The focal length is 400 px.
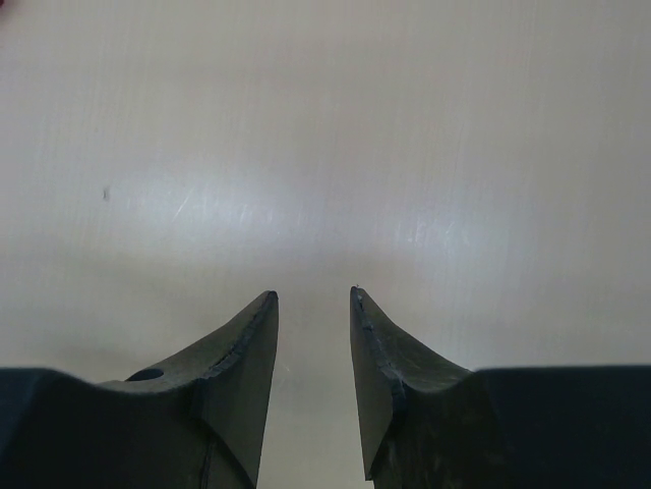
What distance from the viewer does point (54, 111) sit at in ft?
1.055

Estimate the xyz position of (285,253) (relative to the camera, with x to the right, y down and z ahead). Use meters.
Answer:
(-0.030, 0.004, 0.291)

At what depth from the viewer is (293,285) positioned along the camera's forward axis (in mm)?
289

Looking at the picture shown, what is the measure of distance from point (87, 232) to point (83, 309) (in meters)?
0.060

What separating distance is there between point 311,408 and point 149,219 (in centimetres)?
18.6

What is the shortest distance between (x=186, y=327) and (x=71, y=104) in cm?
20.2

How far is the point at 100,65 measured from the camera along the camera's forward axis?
0.317 m

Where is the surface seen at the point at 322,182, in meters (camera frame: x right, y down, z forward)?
(-0.003, -0.046, 0.289)

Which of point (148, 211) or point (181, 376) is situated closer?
point (181, 376)

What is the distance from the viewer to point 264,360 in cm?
12.0

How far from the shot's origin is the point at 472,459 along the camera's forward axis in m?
0.035

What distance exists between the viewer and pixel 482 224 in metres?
0.272

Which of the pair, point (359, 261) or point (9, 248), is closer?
point (359, 261)

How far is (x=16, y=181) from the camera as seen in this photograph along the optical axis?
32.5 centimetres

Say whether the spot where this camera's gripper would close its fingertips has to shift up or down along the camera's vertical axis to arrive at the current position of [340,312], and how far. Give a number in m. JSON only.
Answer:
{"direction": "down", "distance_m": 0.026}

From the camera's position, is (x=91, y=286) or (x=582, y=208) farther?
(x=91, y=286)

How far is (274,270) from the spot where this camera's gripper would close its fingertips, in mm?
146

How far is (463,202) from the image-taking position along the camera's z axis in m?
0.275

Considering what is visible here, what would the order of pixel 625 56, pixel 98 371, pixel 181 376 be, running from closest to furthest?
pixel 181 376 < pixel 625 56 < pixel 98 371

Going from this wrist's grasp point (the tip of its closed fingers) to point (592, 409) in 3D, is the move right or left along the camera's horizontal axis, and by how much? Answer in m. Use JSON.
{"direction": "right", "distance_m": 0.026}

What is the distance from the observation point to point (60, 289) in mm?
316

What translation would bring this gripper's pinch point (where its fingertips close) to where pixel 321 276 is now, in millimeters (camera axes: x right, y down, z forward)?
(1, 1, 138)

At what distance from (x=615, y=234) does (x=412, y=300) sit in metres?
0.139

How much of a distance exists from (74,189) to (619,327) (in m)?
0.407

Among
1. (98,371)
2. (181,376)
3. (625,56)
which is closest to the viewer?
(181,376)

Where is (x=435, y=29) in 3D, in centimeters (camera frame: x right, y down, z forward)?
(7.6, -15.4, 28.1)

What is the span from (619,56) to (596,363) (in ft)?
0.665
